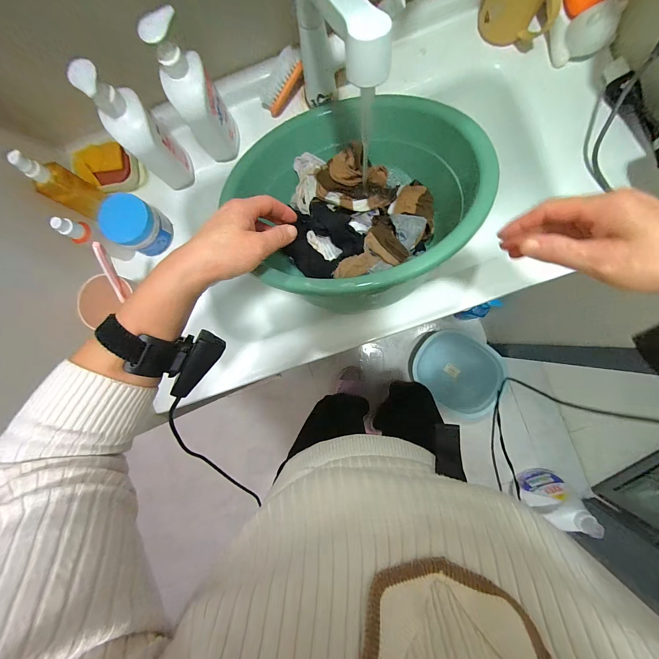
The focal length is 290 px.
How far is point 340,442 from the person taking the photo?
1.462 feet

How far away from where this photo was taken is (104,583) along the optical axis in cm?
16.1

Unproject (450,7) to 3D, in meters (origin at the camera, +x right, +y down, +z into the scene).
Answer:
(0.201, -0.534, 0.477)

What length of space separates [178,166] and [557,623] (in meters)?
0.656

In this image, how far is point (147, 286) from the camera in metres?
0.246

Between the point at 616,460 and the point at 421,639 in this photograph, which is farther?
the point at 616,460

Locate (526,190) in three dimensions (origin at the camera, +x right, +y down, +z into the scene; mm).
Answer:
(345, -245, 504)

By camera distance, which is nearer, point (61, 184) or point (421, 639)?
point (421, 639)

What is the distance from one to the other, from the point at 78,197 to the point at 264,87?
0.342 metres

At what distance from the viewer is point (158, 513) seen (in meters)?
1.236

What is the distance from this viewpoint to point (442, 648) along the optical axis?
151 mm

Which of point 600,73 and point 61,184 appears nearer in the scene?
point 61,184

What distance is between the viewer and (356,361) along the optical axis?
130.0 centimetres

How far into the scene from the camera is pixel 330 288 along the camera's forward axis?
1.098ft

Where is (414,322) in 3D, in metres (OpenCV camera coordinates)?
(0.146, -0.011, 0.492)

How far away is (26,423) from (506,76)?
2.530 ft

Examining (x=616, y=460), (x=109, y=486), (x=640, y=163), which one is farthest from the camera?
(x=616, y=460)

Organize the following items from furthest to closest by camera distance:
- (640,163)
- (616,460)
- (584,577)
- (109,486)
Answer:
1. (616,460)
2. (640,163)
3. (109,486)
4. (584,577)

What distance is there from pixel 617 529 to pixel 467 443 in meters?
0.646

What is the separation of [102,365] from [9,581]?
13.4 cm

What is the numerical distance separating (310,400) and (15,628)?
1172 millimetres

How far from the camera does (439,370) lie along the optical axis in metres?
1.261

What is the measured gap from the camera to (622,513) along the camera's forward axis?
107.9 cm
